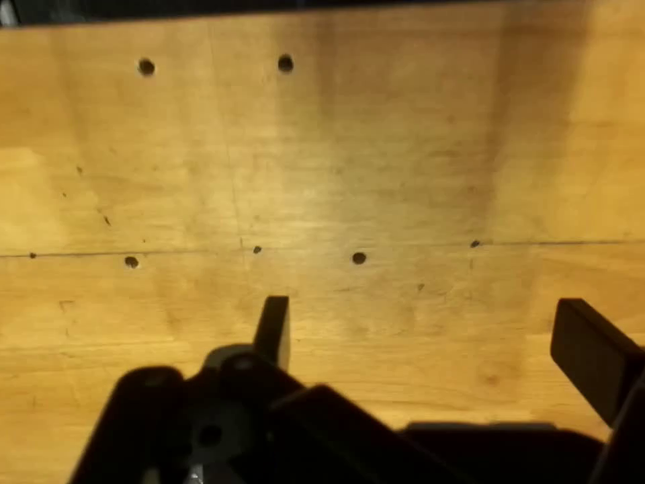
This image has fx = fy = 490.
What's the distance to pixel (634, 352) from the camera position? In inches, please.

It's roughly 4.9 inches from the lens.

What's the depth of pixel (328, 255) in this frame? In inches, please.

Close to 13.1 inches.

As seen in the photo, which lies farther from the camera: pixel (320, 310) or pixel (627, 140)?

Probably pixel (320, 310).

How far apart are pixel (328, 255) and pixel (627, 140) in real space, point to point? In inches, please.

About 7.6 inches.

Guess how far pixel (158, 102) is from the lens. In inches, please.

11.3 inches.

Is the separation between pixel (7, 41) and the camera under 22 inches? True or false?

true

